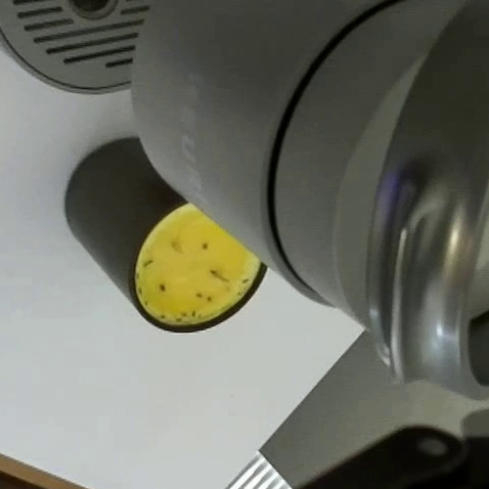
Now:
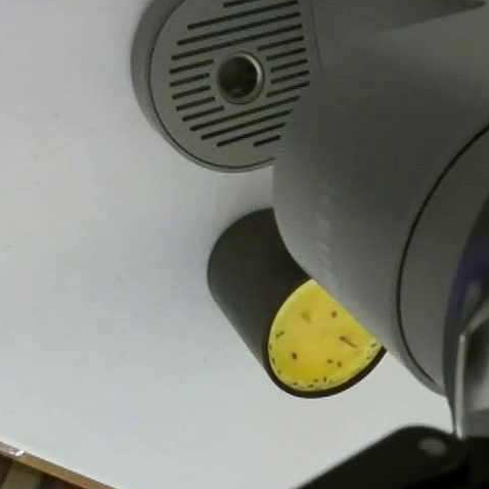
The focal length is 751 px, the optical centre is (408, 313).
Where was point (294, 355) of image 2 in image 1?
[162, 287]
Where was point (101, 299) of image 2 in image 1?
out of view
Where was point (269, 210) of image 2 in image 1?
[133, 139]
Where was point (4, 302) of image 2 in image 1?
out of view
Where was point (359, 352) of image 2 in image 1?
[230, 287]
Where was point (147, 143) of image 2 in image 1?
out of view
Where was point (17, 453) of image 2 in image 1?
out of view
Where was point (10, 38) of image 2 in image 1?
out of view
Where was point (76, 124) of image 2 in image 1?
out of view
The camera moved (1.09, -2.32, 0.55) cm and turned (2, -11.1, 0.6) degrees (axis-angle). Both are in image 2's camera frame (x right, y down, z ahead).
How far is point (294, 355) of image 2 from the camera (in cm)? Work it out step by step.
Match in image 1: (162, 287)
Lens distortion: small
Without the rotation = (162, 287) rotated by (-2, 11.1, -0.6) degrees = (315, 316)
Shift in y = 316 - 355 = -39 px
Pixels from centre = 316 - 313 = 3 px
Depth = (focal length * move down - pixels from centre * move ahead) / shift = (751 * (-2.32) - 3 * 0.55) / (-39) = (-1742.32 - 1.65) / (-39) = -1743.97 / (-39) = 44.7 cm
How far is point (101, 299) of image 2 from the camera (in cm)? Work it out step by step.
Match in image 1: out of view, so can't triangulate
Depth by eye: about 46.7 cm
